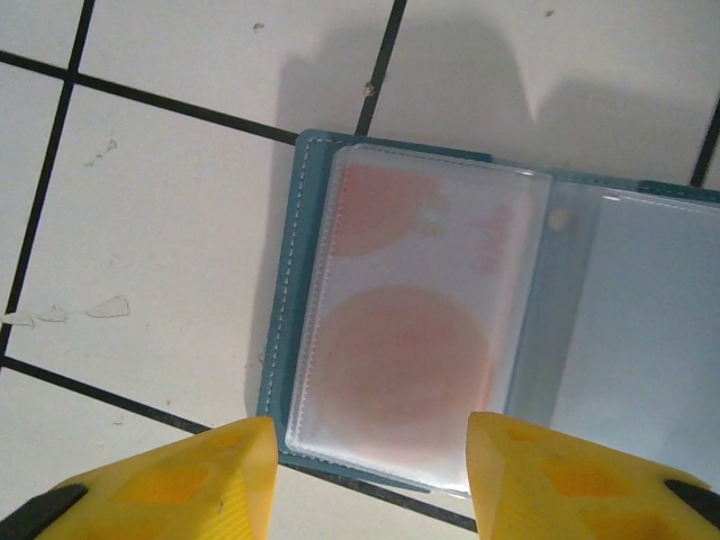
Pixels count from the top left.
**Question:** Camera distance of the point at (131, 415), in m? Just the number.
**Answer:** 0.149

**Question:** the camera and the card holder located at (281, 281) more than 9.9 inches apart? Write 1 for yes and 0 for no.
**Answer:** 0

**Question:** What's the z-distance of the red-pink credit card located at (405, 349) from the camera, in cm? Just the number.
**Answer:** 13.1

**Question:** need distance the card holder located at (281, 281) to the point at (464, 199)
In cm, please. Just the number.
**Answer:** 6.0

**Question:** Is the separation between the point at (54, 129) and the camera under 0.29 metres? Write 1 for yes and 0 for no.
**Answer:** 1

